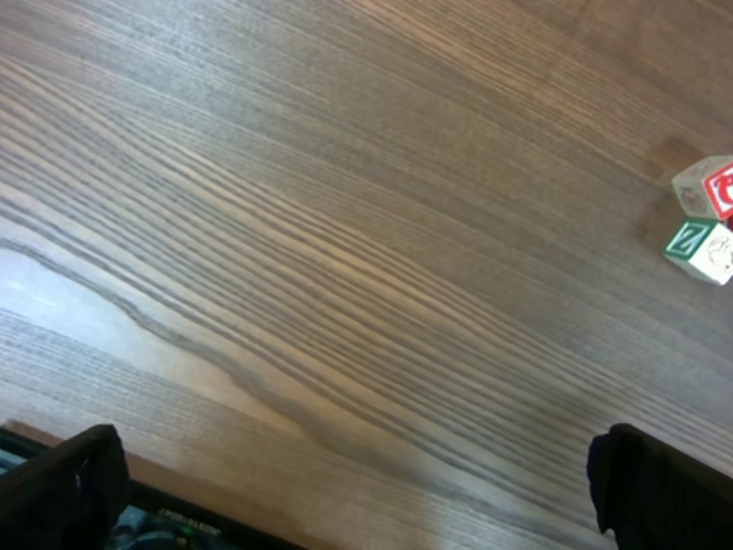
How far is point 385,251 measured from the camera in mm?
330

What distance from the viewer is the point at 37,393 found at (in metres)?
0.339

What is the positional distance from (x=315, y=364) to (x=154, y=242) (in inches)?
5.26

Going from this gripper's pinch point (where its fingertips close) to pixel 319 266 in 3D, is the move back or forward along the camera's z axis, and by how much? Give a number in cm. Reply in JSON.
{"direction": "forward", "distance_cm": 23.5}

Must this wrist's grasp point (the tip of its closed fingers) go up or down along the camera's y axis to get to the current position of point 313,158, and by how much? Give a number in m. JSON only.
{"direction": "up", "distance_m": 0.108}

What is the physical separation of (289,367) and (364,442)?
0.078 m

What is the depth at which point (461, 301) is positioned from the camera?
339 millimetres

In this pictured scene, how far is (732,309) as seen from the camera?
349mm

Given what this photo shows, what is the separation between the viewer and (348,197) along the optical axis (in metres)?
0.322

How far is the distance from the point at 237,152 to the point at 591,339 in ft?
0.896

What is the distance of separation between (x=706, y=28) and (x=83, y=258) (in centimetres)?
42.6

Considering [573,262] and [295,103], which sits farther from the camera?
[573,262]

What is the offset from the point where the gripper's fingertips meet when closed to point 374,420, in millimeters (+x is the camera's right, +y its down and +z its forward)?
(7, 70, 259)

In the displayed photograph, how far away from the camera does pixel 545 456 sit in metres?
0.366

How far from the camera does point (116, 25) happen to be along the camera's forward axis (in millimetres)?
296

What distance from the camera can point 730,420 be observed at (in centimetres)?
36.7

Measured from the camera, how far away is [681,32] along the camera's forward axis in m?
0.310

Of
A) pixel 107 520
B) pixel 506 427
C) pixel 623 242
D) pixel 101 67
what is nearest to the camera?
pixel 107 520

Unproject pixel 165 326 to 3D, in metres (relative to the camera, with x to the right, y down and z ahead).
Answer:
(-0.135, 0.035, 0.334)

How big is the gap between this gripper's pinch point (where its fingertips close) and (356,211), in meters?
0.241

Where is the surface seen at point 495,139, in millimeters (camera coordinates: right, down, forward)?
(83, -87, 319)

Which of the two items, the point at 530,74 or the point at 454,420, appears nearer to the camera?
the point at 530,74

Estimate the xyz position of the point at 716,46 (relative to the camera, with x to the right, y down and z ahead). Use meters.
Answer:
(0.223, -0.146, 0.313)

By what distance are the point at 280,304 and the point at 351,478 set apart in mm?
141

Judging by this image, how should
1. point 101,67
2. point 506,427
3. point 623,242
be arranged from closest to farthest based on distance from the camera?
point 101,67 → point 623,242 → point 506,427

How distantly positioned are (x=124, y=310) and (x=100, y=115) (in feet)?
0.412

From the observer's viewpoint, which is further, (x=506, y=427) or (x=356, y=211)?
(x=506, y=427)
